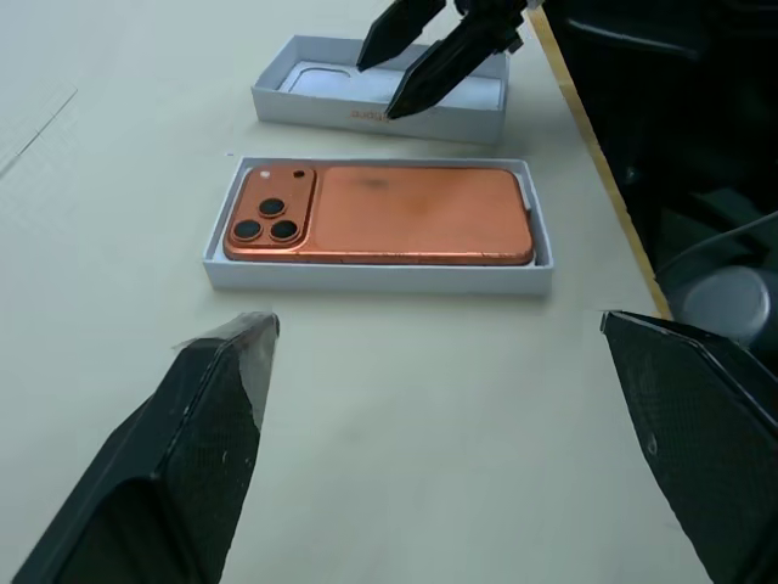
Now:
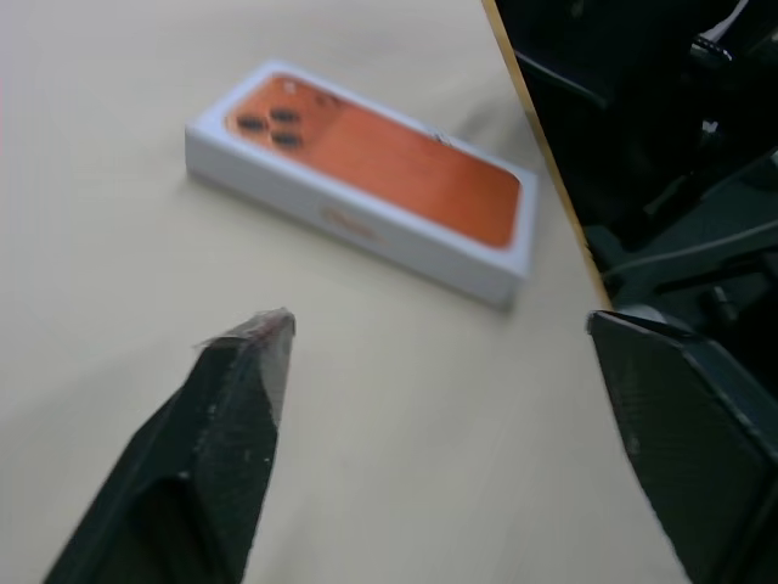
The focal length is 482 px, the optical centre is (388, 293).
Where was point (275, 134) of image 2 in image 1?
moved
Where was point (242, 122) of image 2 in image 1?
moved
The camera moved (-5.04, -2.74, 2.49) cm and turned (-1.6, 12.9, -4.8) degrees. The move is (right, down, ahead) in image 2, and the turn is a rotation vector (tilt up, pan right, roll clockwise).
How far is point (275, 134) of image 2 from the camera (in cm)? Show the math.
Same point in image 1: it moved, so can't triangulate
Estimated depth ≈ 21.4 cm
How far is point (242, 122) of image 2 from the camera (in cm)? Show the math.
Same point in image 1: it moved, so can't triangulate
Estimated depth ≈ 21.4 cm
